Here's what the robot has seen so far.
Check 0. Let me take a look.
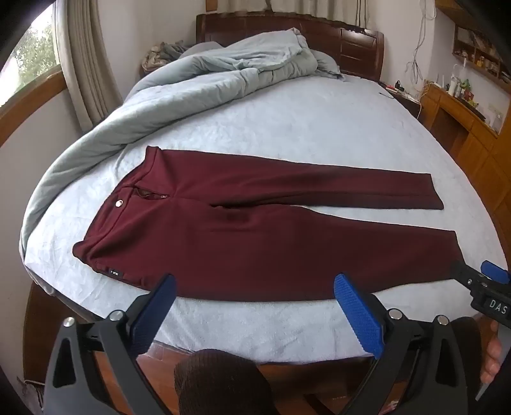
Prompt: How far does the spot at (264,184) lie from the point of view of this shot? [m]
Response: About 0.439 m.

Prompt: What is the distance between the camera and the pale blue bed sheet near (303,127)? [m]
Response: Approximately 0.643 m.

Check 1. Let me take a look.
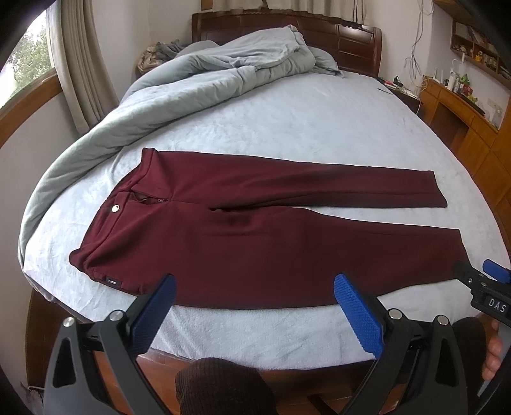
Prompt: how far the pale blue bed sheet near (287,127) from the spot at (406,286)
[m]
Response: About 0.579 m.

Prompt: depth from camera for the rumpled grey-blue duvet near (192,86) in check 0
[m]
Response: Looks like 0.692 m.

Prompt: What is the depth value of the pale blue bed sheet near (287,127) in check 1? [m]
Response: Roughly 0.612 m.

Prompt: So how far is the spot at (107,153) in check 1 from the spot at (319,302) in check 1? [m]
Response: 0.711 m or so.

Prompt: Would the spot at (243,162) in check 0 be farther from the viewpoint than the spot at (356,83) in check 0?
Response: no

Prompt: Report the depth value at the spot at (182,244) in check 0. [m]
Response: Somewhere near 0.326 m.

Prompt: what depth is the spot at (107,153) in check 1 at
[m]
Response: Its depth is about 0.488 m.

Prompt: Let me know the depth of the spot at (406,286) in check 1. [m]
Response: Estimated at 0.268 m.

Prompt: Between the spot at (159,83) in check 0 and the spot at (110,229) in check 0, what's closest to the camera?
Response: Looks like the spot at (110,229) in check 0.

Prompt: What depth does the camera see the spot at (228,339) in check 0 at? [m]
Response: The camera is 0.250 m from the spot at (228,339) in check 0.

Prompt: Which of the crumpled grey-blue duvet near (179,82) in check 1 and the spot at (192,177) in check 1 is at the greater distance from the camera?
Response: The farther one is the crumpled grey-blue duvet near (179,82) in check 1.

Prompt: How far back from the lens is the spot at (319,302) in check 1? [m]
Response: Approximately 0.269 m.

